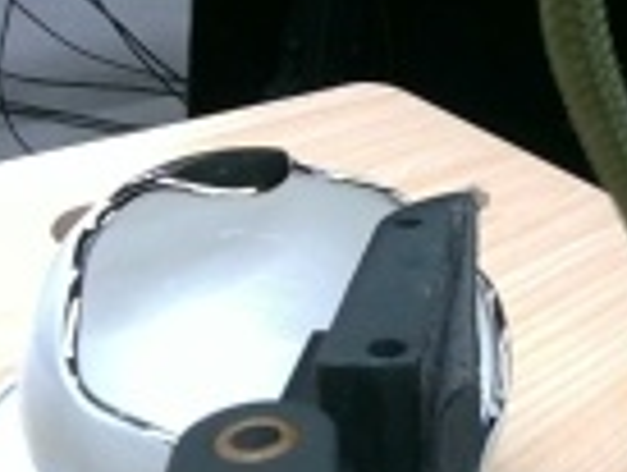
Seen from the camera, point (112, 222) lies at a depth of 288 millimeters.
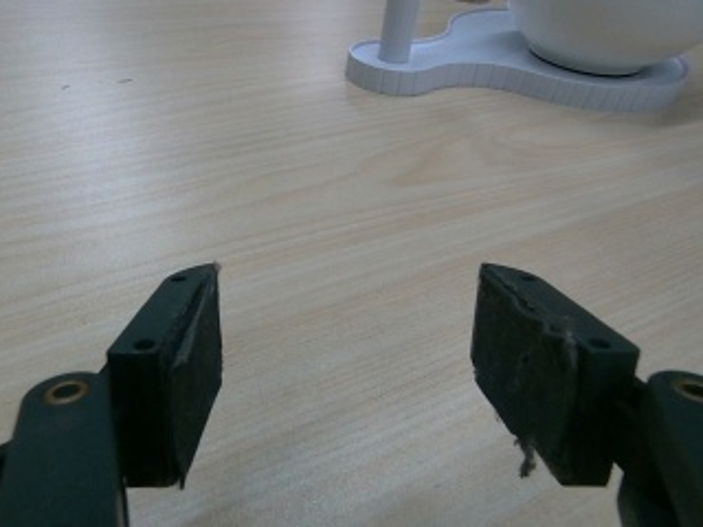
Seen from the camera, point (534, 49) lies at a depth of 329 millimeters.
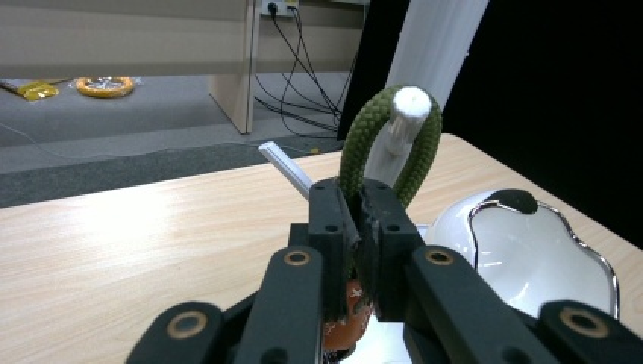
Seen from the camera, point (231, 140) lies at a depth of 1708 millimeters.
